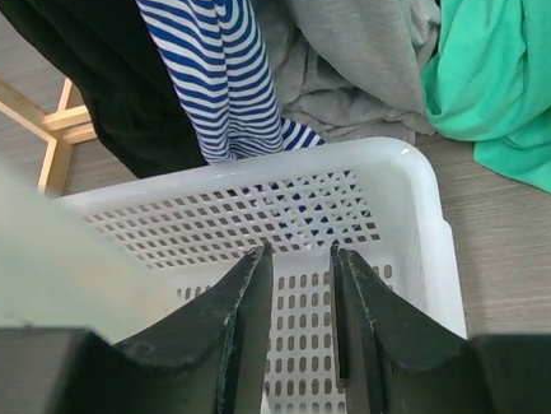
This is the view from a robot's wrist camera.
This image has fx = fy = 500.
Is pixel 32,163 in excess of 30 centimeters from the lens?
Yes.
Which is nearest the camera out of pixel 502,43 and pixel 41,391?
pixel 41,391
Give me the depth of pixel 248,145. Use centimetres.
31.2
Is pixel 381,334 nearer to the camera than pixel 290,106, or the other way round?
pixel 381,334
What's the depth to pixel 393,97 in centimetres?
34.7
